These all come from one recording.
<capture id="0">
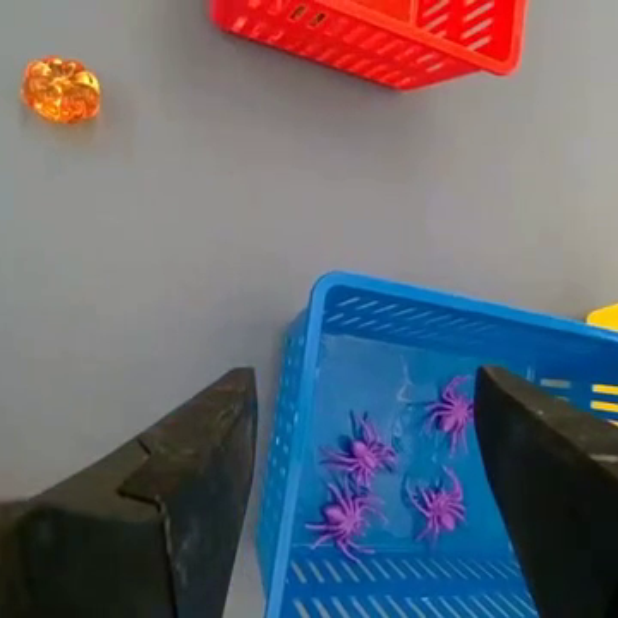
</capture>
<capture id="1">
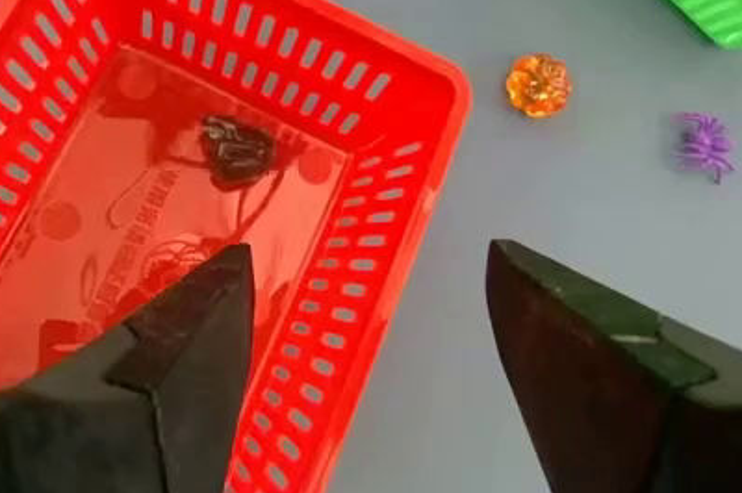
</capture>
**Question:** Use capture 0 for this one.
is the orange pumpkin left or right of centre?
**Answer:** left

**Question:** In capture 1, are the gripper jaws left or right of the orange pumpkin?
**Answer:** left

